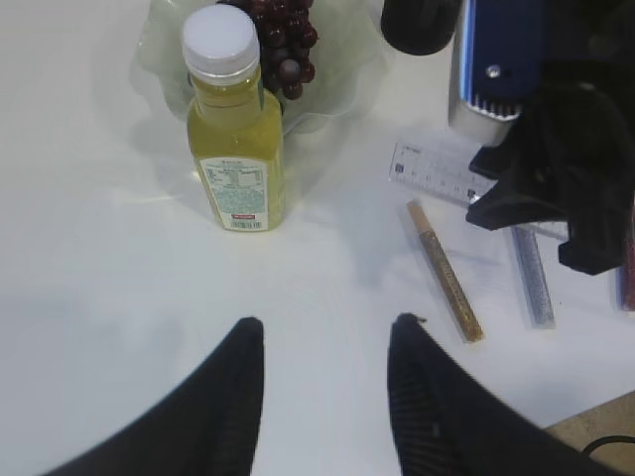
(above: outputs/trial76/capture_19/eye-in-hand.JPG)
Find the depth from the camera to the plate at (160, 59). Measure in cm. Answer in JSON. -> {"result_cm": 44.6}
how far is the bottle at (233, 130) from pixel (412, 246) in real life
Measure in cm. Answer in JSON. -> {"result_cm": 20.2}
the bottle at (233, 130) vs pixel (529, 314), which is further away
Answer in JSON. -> {"result": "pixel (529, 314)"}
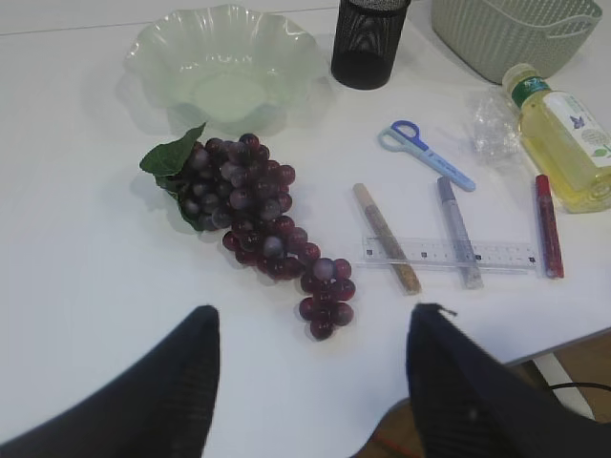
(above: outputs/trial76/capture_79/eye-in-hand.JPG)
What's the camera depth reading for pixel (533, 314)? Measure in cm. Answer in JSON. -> {"result_cm": 41.3}
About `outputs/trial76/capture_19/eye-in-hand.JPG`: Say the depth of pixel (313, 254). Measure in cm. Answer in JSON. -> {"result_cm": 42.1}
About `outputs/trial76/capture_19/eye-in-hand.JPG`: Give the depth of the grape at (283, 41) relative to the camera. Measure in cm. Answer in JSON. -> {"result_cm": 40.4}
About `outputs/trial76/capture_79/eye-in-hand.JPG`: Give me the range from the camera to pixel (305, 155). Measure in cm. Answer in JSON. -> {"result_cm": 51.8}
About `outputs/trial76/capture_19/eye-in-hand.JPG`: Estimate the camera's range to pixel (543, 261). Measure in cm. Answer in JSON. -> {"result_cm": 42.8}
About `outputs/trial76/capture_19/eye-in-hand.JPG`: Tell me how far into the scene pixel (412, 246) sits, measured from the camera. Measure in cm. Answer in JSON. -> {"result_cm": 42.9}
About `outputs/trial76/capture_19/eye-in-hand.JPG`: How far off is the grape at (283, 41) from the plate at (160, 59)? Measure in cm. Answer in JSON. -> {"result_cm": 12.2}
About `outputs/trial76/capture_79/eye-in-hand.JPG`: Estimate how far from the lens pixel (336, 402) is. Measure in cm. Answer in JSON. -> {"result_cm": 35.2}
